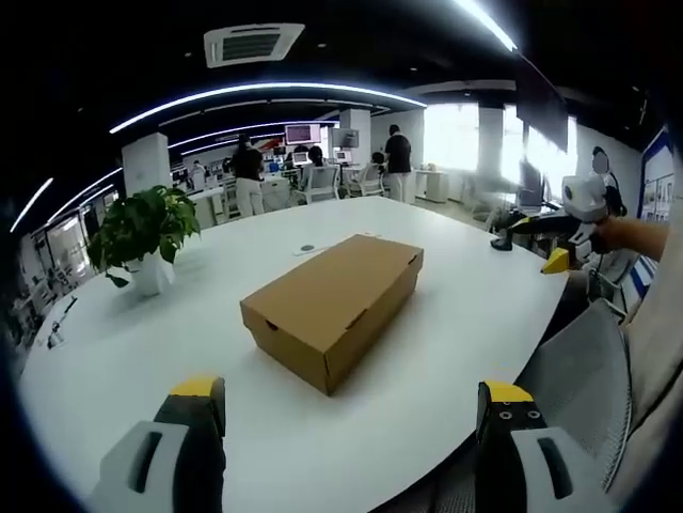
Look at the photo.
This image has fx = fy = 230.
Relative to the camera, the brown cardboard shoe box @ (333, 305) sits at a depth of 27.4 centimetres.
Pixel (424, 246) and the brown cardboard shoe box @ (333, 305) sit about 47.2 centimetres from each other.
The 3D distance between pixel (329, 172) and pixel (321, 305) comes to 268.6 centimetres.
